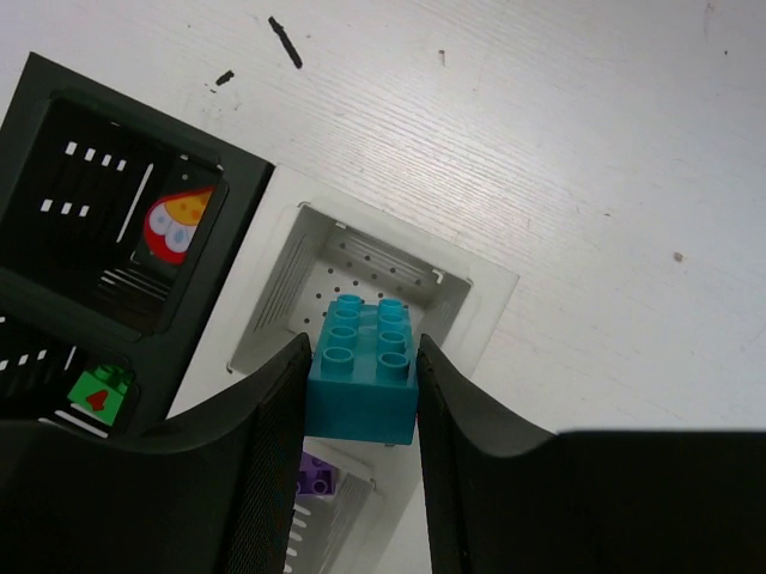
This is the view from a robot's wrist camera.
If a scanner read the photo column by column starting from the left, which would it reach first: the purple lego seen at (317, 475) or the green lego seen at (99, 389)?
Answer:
the green lego
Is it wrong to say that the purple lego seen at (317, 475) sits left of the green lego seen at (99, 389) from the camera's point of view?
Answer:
yes
